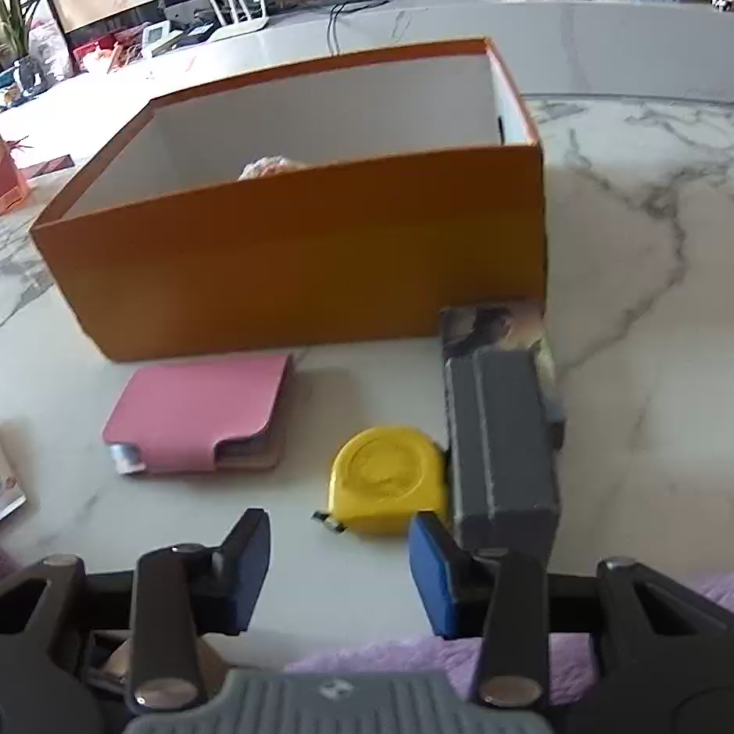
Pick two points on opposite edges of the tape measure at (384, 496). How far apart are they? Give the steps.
True size ~ 5.3 cm
Opposite edges: (381, 426), (386, 536)
Size in pixels = sqrt((386 - 381)**2 + (536 - 426)**2) = 110 px
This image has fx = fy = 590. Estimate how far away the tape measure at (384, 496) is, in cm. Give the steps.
Depth = focal length * true size / size in pixels = 590 * 5.3 / 110 = 28.4 cm
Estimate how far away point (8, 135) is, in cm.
199.8
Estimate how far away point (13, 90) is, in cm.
190.4
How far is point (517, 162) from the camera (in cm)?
26.2
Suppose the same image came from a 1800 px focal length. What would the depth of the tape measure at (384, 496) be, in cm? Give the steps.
Depth = focal length * true size / size in pixels = 1800 * 5.3 / 110 = 86.7 cm
